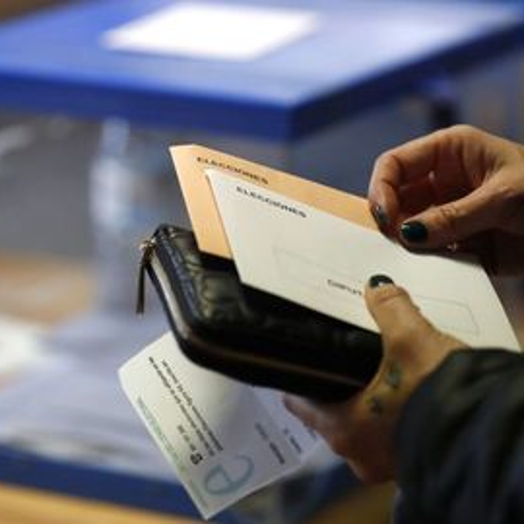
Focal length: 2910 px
### How far back from the lens is the black leather wallet located at <253, 325>?
The depth of the black leather wallet located at <253, 325> is 1.96 meters.

### Distance between the black leather wallet located at <253, 325> and pixel <391, 340> please
The estimated distance from pixel <391, 340> to the black leather wallet located at <253, 325> is 0.09 meters.

### Depth to pixel <391, 340>, please.
Pixel <391, 340> appears at a camera distance of 1.95 meters.

### Report the depth value at pixel <420, 189>.
The range from the camera to pixel <420, 189> is 2.24 meters.

### Estimate the camera's range to pixel <346, 443>.
From where the picture was taken, pixel <346, 443> is about 1.96 meters away.

### How far from pixel <346, 443> is pixel <420, 189>?
Between pixel <420, 189> and pixel <346, 443>, the distance is 0.34 meters.

### Estimate the camera's range to pixel <206, 181>.
The z-distance from the camera to pixel <206, 181> is 2.11 meters.

